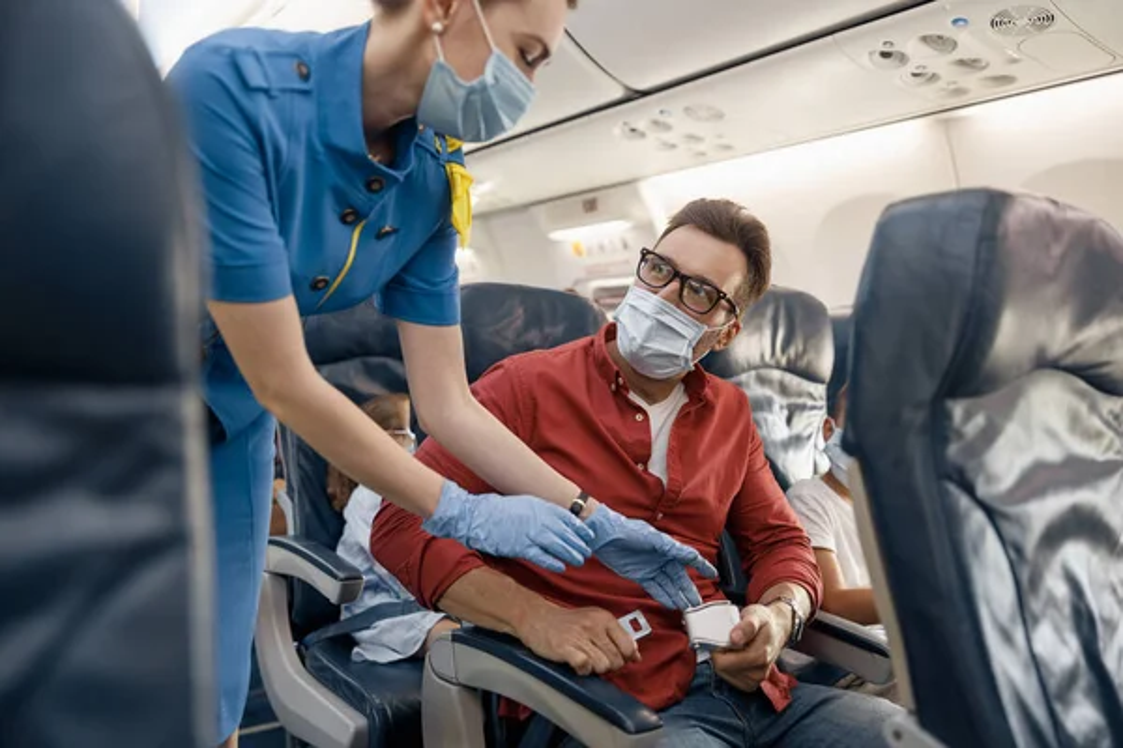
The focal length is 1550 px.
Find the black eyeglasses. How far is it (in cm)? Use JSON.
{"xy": [687, 283], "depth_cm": 207.5}
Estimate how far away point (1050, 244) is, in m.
1.446
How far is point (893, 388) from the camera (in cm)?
138.0
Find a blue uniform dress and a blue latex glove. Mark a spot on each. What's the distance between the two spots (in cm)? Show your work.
Blue uniform dress: pixel (298, 251), depth ≈ 158.1 cm
Blue latex glove: pixel (511, 528), depth ≈ 168.1 cm
Gap across the image ≈ 36.3 cm
Depth gap = 168.1 − 158.1 = 10.0 cm
Straight-line distance = √(gap across the image² + depth gap²) = √(36.3² + 10.0²) = 37.7 cm
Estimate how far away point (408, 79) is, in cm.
158.2
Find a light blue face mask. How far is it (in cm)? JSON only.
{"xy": [656, 335], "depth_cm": 202.9}
